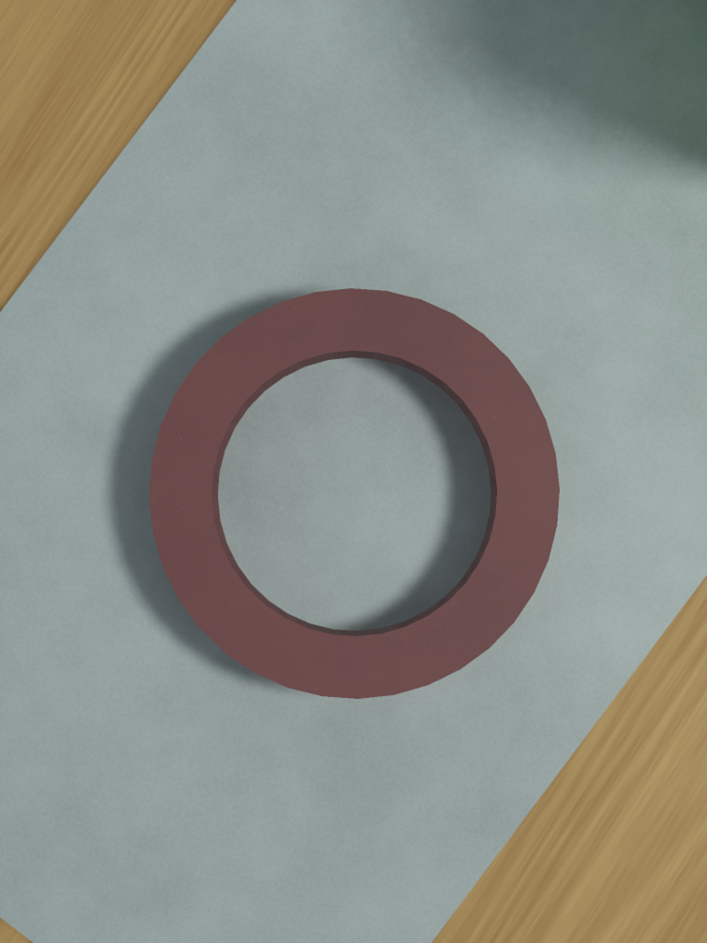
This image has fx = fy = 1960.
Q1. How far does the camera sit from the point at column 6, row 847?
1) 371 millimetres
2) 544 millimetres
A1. 2

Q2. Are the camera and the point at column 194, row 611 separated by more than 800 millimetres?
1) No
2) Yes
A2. 1

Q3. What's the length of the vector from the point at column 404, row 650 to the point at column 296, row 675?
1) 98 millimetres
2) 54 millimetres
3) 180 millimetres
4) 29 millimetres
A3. 4

